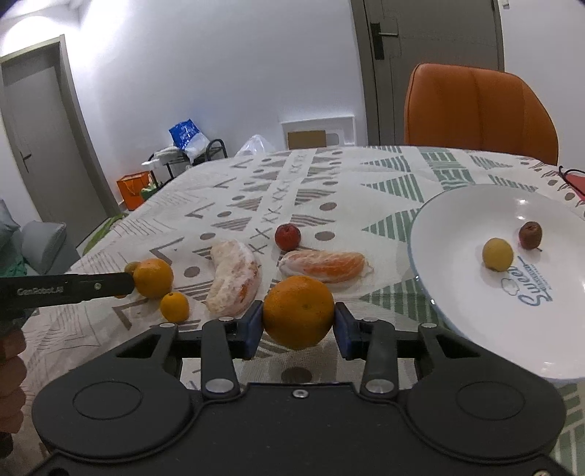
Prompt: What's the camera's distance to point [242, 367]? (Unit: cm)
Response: about 16.2 centimeters

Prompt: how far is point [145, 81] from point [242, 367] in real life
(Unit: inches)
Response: about 89.7 inches

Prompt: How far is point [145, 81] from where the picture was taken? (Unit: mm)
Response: about 1604 millimeters

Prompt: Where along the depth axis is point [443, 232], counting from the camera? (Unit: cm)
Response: about 20.2 centimeters

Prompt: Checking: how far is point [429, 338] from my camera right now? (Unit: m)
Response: about 0.078 meters

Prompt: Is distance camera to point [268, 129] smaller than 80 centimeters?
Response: no

